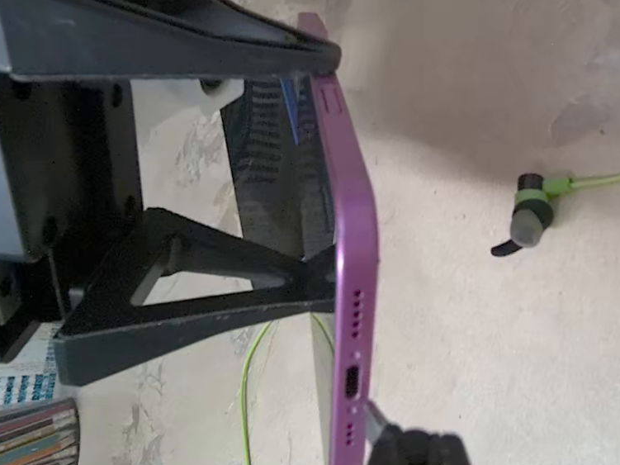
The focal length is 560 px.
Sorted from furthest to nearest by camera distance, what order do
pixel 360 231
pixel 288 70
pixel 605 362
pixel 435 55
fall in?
pixel 435 55, pixel 605 362, pixel 288 70, pixel 360 231

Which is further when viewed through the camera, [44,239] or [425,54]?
[425,54]

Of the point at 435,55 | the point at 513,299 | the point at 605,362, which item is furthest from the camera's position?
the point at 435,55

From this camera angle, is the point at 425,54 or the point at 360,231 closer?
the point at 360,231

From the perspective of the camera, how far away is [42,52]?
0.14m

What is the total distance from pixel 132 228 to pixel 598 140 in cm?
17.0

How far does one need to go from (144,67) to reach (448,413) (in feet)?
0.56

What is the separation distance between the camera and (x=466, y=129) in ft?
0.76

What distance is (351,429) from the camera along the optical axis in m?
0.14

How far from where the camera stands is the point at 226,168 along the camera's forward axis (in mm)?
407

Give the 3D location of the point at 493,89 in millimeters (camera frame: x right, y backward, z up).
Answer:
(78, -220, 56)

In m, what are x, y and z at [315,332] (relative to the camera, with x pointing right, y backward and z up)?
(0.006, -0.309, -0.048)

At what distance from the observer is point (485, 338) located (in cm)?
21.8

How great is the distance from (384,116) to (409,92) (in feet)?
0.07

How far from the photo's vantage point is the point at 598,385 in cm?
17.8

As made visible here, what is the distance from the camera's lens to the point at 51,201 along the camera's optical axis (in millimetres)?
171

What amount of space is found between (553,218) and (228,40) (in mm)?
128

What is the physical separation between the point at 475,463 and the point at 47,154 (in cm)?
17.8

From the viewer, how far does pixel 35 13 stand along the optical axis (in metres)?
0.13

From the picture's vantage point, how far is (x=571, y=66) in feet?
0.63

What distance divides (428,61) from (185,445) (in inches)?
11.72

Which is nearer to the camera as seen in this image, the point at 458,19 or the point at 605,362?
the point at 605,362

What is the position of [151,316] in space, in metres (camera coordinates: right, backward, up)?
(-0.046, -0.185, -0.022)
